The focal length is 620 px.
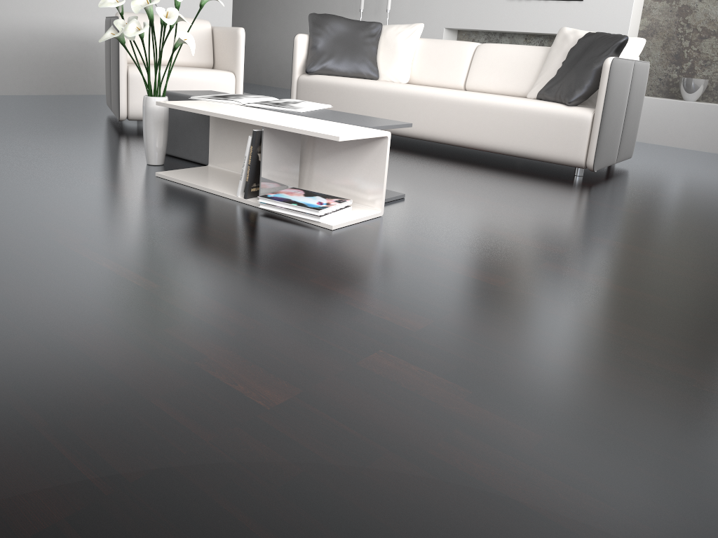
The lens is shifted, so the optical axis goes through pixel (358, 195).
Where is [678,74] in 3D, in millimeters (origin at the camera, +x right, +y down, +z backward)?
(2780, -1049, -5374)

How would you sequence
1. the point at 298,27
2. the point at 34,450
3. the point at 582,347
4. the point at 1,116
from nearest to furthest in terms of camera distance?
1. the point at 34,450
2. the point at 582,347
3. the point at 1,116
4. the point at 298,27

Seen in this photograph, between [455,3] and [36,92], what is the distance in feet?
13.2

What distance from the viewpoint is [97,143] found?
3.23 meters

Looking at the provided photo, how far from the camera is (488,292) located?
5.33 feet

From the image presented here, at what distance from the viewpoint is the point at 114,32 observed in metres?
2.51

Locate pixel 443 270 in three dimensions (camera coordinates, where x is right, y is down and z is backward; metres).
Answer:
(0.24, 0.22, -1.76)

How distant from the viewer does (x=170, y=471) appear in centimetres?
86

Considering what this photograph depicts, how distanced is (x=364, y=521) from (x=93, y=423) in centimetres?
45

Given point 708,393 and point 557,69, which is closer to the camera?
point 708,393

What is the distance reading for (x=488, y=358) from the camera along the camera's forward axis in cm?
127

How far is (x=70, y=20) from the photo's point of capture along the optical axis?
516 cm

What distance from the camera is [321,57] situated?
14.6ft

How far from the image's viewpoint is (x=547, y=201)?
2759mm

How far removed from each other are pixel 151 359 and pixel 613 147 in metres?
3.07

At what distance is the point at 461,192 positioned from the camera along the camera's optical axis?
2.78m

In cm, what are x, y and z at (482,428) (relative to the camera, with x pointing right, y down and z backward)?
(20, 39, -103)

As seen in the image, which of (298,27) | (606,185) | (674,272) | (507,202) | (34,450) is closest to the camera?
(34,450)

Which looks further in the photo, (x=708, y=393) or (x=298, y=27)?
(x=298, y=27)

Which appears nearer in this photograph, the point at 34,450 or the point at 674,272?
the point at 34,450

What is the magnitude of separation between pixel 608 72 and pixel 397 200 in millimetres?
1469

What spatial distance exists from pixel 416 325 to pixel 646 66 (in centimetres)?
310

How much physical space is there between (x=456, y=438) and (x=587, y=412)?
0.90 feet
